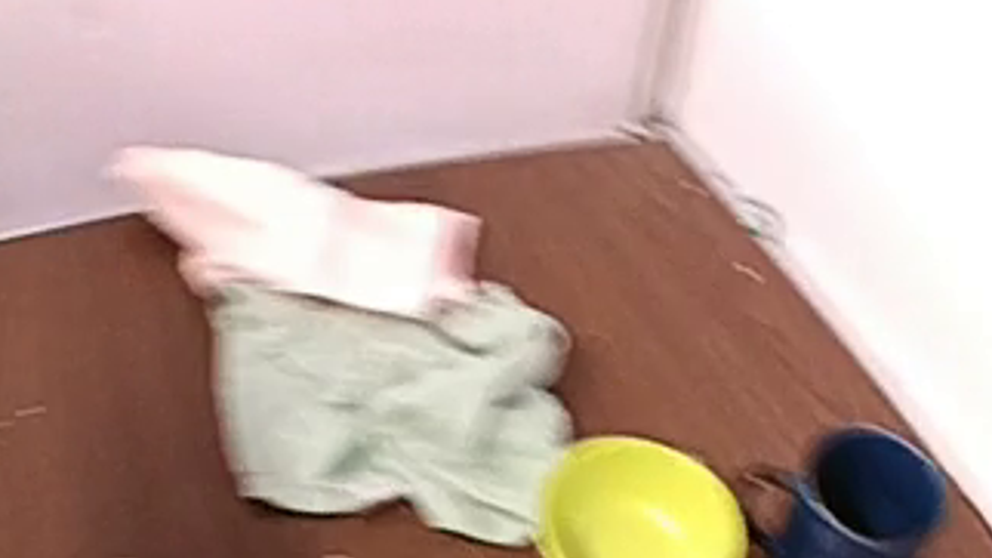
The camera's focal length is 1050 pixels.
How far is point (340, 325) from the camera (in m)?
0.678
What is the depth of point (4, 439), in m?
0.625
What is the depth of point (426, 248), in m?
0.713
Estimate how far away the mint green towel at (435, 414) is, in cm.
65.4
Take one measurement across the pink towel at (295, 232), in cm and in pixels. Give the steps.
True size ≈ 24.8 cm
Opposite edges: (147, 215), (471, 254)
Apparent size = √((471 − 147)² + (254 − 215)²) = 326 px
